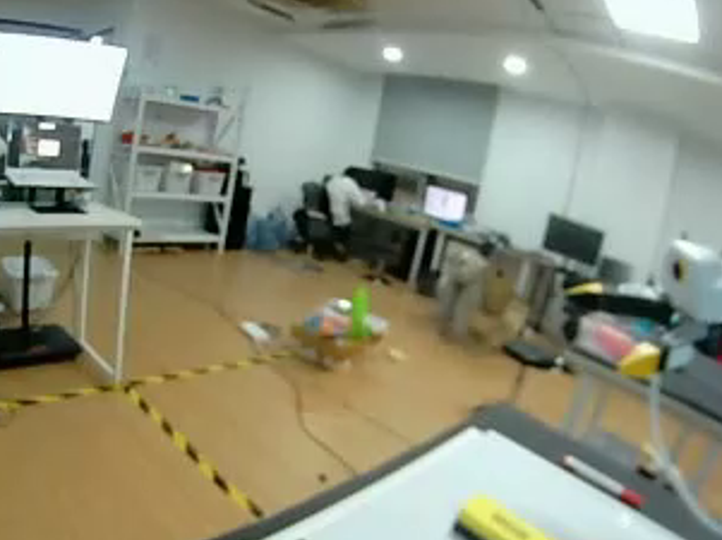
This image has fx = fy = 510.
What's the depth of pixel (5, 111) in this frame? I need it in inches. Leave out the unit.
64.4
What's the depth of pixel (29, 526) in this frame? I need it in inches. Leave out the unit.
42.1
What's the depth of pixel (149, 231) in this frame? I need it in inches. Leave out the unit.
173.2
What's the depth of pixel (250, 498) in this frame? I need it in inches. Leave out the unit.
60.7
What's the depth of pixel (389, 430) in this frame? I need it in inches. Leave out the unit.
89.4
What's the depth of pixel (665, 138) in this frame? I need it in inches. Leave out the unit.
160.3
